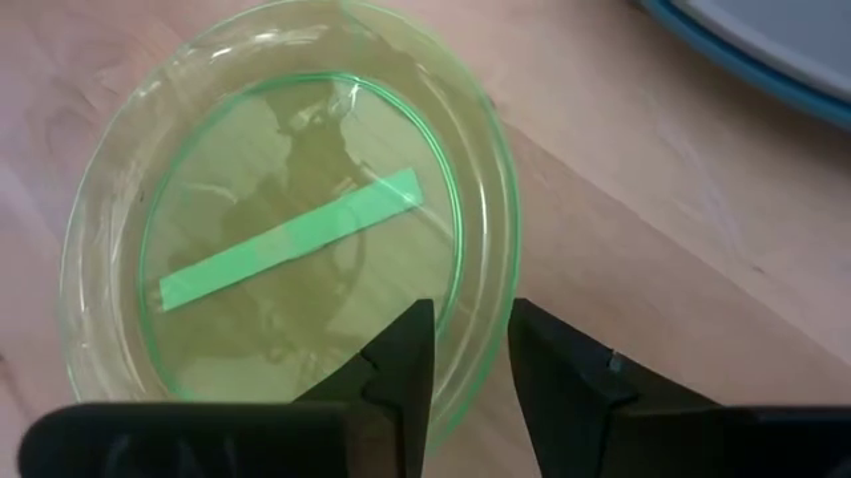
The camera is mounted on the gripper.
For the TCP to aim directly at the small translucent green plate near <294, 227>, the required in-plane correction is 5.2 cm to the left and 1.3 cm up.
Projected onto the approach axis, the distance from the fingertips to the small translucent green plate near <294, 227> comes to 3.2 cm.
